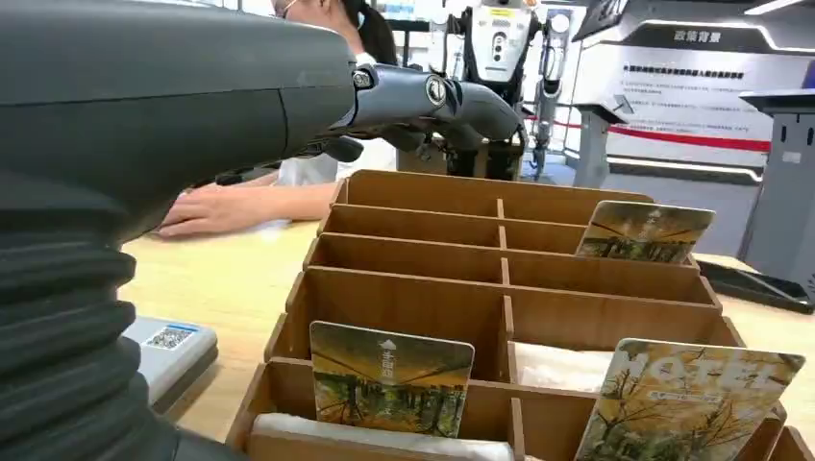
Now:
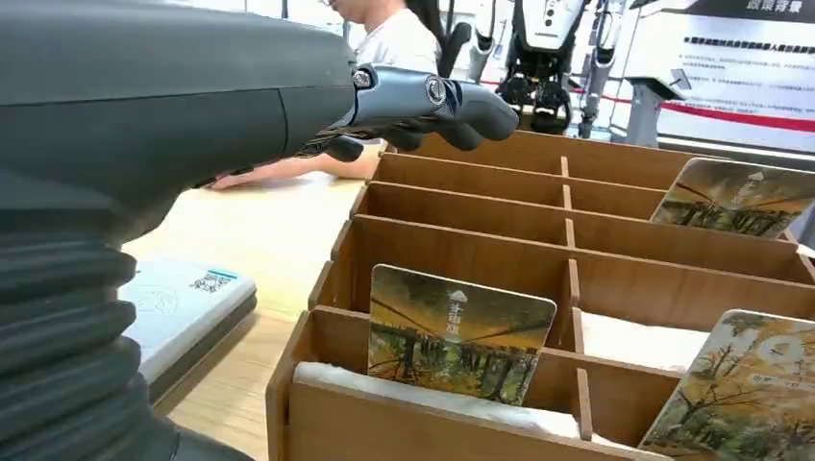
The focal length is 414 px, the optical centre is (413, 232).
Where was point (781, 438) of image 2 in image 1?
[684, 444]
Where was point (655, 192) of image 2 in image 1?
[579, 228]
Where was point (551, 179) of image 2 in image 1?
[488, 221]
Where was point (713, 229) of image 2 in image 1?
[629, 259]
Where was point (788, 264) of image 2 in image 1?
[692, 287]
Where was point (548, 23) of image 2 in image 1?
[497, 58]
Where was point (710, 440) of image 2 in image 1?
[629, 452]
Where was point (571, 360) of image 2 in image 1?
[505, 390]
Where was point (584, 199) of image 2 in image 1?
[518, 238]
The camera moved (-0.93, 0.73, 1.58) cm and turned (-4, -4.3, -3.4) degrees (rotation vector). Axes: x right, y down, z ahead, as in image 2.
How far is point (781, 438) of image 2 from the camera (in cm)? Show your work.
Same point in image 1: (684, 444)
Lens distortion: small
Without the rotation = (684, 444) rotated by (4, 4.3, 3.4) degrees = (707, 435)
Parallax in x = 707 - 781 = -74 px
Pixels from centre = 707 - 413 = 294 px
Depth = (focal length × move right - pixels from centre × move ahead) / parallax = (414 × (-0.93) - 294 × 1.58) / (-74) = (-385.02 - 464.52) / (-74) = -849.54 / (-74) = 11.5 cm
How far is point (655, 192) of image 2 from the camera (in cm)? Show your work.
Same point in image 1: (579, 228)
Lens distortion: small
Without the rotation = (579, 228) rotated by (4, 4.3, 3.4) degrees = (618, 210)
Parallax in x = 618 - 655 = -37 px
Pixels from centre = 618 - 413 = 205 px
Depth = (focal length × move right - pixels from centre × move ahead) / parallax = (414 × (-0.93) - 205 × 1.58) / (-37) = (-385.02 - 323.9) / (-37) = -708.92 / (-37) = 19.2 cm
